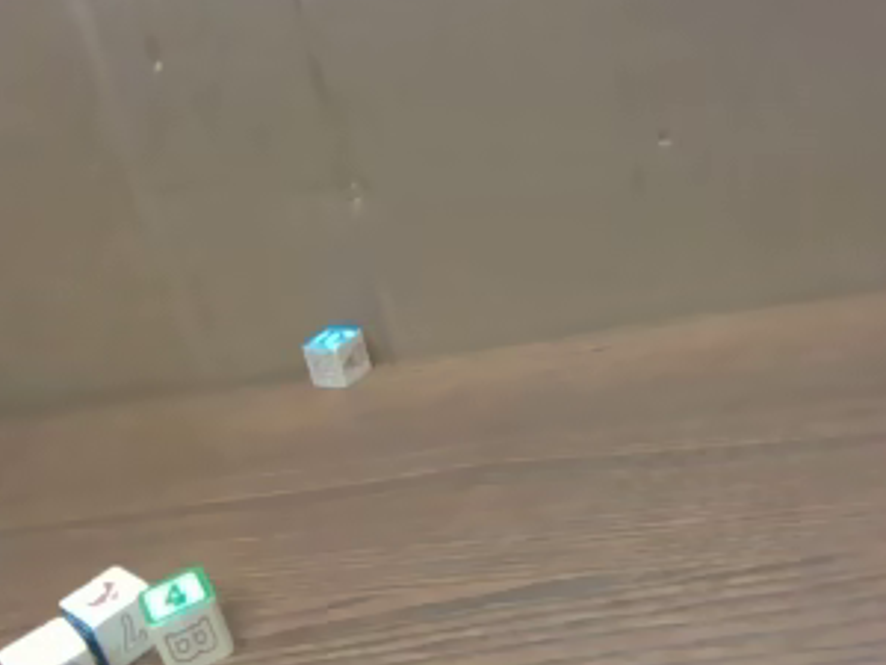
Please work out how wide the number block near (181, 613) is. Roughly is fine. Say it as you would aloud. One inch.
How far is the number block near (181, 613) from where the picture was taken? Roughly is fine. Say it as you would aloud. Sixteen inches.
